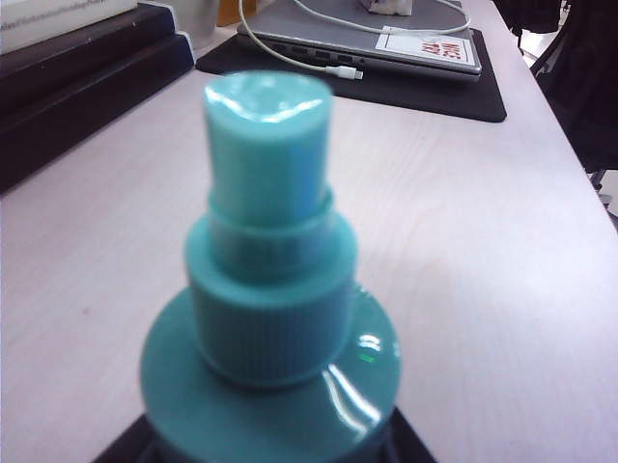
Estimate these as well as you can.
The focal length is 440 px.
[request] Report the depth value at pixel (396, 332).
[reply] 6.8 inches.
[request] I want to know how far pixel (18, 35) is from the camera.
[reply] 9.9 inches.
[request] how far is pixel (599, 266) from pixel (364, 387) in real life
[reply] 7.4 inches.
